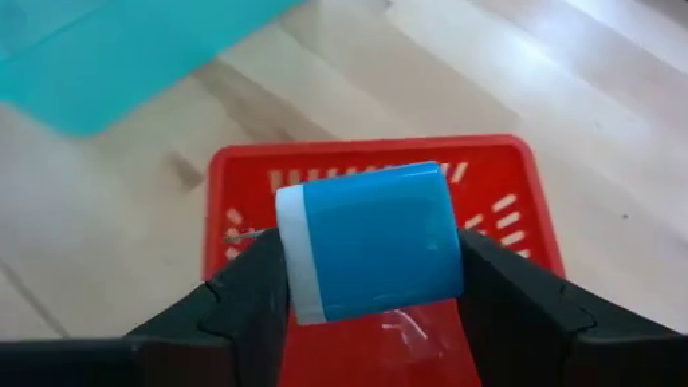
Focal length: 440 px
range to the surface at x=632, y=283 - 8 inches
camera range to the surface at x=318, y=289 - 4 inches
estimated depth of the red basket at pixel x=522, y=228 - 6 inches
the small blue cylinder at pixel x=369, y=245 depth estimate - 4 inches
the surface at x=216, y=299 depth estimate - 3 inches
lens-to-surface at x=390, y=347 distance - 7 inches
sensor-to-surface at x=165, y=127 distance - 8 inches
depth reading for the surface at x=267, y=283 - 3 inches
